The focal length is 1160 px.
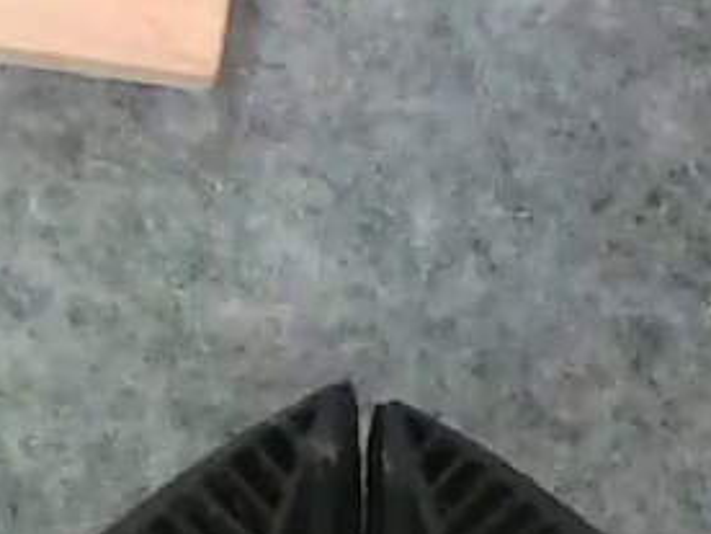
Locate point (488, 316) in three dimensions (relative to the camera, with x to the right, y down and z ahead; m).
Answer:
(0.017, 0.006, 0.145)

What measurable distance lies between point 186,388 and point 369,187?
32mm

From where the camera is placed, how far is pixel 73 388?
5.35 inches

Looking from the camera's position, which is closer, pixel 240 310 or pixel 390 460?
pixel 390 460

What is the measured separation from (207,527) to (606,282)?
64 mm

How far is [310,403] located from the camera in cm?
12.7

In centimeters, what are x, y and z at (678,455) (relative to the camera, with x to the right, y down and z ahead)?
(4.2, 2.5, 14.9)

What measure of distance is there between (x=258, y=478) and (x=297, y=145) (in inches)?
1.69

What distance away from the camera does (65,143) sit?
0.450ft

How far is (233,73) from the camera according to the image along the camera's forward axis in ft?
0.46

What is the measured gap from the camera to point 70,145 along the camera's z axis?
0.14 meters

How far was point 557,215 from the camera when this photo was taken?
0.484ft

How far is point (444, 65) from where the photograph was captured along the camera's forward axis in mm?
146

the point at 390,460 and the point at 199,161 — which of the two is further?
the point at 199,161

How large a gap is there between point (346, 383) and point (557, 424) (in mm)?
28

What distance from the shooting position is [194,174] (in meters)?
0.14

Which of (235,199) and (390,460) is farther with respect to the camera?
(235,199)

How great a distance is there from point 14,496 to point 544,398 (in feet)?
0.21

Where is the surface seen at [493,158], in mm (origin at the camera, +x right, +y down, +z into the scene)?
(18, -14, 147)

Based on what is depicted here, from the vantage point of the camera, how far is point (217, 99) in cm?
14.1

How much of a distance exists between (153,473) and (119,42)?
0.05 meters
